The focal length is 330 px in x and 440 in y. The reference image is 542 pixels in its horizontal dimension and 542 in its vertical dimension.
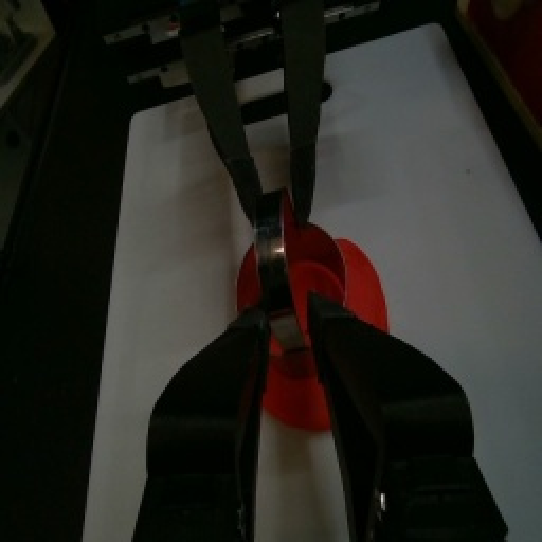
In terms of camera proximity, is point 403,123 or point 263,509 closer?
point 263,509

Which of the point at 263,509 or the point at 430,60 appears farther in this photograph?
the point at 430,60

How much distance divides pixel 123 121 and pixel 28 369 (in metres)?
0.174

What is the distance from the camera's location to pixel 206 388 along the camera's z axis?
0.260ft

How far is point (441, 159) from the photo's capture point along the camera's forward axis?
0.702 ft

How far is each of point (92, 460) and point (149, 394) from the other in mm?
40

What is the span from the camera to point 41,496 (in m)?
0.183

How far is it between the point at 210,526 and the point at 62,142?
1.072ft

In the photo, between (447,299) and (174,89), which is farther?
(174,89)

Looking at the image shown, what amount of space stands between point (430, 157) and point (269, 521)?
18.9cm

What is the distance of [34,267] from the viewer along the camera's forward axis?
251 millimetres

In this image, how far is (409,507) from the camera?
6.4 centimetres

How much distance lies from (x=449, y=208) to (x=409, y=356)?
0.467 ft

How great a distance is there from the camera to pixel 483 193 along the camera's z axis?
7.82 inches

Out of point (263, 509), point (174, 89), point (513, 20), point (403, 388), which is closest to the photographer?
point (403, 388)

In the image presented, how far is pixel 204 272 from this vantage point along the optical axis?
21.8 cm

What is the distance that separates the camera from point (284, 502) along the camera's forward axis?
15.8cm

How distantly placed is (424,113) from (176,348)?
0.206m

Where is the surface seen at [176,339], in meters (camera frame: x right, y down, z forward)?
(-0.057, 0.031, 0.203)

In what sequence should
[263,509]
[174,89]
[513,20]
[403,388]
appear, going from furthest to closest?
[174,89] > [513,20] > [263,509] > [403,388]

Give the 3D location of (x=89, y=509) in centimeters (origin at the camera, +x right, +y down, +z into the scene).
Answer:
(-9.5, 9.5, 17.5)

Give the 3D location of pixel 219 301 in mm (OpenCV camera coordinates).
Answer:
(-31, 14, 208)

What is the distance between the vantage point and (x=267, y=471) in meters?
0.165
